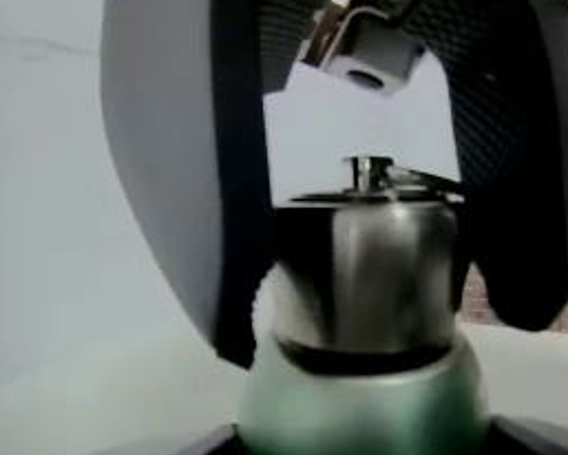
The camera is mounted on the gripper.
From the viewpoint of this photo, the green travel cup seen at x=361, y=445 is 7.4 centimetres away.
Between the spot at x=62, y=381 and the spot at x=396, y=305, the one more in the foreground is the spot at x=396, y=305.
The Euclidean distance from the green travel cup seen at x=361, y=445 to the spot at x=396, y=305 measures 3.9 centimetres.
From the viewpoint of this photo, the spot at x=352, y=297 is 8.1 centimetres away.
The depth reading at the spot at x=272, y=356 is 9.3 centimetres.
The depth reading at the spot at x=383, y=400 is 7.6 centimetres.
